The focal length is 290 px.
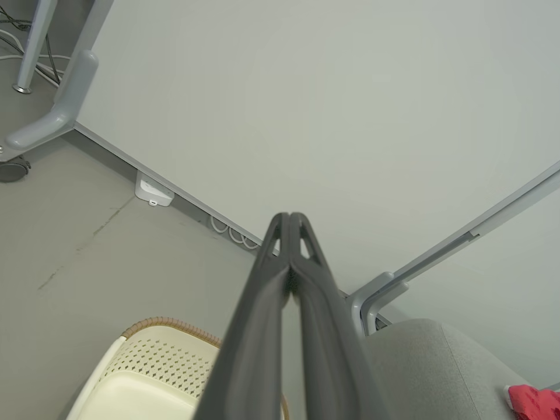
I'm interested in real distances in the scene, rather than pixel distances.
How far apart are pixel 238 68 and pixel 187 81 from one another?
0.112 m

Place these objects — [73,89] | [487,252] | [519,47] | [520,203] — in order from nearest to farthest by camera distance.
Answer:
1. [519,47]
2. [73,89]
3. [520,203]
4. [487,252]

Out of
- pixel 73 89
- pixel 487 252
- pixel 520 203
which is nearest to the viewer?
pixel 73 89

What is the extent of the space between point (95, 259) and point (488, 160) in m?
0.893

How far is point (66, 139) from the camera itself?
2.352 feet

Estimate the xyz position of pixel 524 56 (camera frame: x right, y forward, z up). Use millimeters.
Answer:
(491, 521, 309)

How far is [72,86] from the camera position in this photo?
0.605m

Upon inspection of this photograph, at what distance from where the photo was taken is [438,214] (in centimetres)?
74.9

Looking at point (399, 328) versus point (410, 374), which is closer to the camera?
point (410, 374)

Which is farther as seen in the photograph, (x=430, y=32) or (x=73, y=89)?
(x=73, y=89)

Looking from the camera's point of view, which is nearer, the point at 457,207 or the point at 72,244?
the point at 72,244

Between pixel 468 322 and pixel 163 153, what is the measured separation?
115.7 centimetres

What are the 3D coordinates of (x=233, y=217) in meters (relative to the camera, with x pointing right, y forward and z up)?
(-0.128, 0.793, -0.019)

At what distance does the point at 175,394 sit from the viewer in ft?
1.647

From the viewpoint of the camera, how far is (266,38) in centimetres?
54.3

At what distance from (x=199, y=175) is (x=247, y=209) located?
0.149 m

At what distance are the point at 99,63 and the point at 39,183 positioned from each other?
27.7 cm

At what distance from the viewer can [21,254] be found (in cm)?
49.8

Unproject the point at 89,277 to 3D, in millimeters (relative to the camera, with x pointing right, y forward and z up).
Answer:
(-355, 549, -127)

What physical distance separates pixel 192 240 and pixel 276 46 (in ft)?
1.682

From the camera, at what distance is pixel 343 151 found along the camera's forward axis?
0.666 meters

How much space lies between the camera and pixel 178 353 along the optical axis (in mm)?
468

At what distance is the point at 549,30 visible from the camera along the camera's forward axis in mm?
490
